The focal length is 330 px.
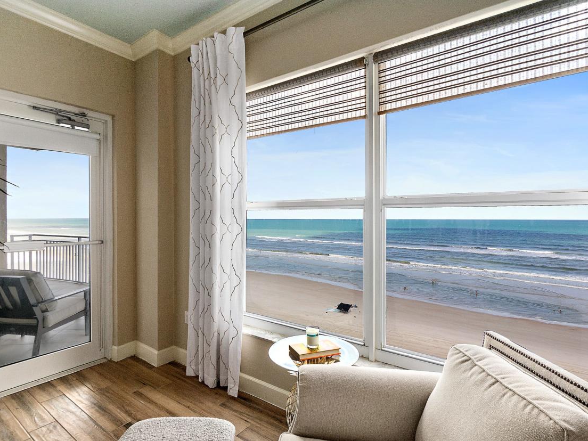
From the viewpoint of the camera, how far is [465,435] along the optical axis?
884 millimetres

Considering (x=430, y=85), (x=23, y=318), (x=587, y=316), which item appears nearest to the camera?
(x=587, y=316)

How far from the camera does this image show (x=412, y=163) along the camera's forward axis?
185 cm

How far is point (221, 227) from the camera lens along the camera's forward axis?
235 centimetres

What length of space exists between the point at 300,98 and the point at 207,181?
890 millimetres

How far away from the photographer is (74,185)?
8.80ft

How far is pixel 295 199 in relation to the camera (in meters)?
2.34

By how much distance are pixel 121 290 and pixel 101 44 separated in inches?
80.7

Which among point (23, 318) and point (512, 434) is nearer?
point (512, 434)

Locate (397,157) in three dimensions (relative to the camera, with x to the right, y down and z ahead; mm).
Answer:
(597, -363, 1906)

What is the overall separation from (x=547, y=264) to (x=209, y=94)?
227 cm

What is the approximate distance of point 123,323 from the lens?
9.42 feet

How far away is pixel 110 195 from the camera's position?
2843 mm

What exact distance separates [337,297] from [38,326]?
223 centimetres

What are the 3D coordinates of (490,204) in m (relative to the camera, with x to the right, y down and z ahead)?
(0.94, -0.08, 1.58)

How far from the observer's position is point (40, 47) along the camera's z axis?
7.82 ft

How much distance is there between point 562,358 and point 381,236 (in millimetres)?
968

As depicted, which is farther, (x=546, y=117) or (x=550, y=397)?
(x=546, y=117)

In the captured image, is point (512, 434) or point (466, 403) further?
point (466, 403)

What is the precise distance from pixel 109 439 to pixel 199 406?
0.52m

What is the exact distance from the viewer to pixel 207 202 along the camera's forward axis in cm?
243

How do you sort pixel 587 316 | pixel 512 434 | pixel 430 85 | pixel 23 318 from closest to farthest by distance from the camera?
1. pixel 512 434
2. pixel 587 316
3. pixel 430 85
4. pixel 23 318

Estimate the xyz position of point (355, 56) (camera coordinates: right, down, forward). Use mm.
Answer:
(357, -953, 1909)
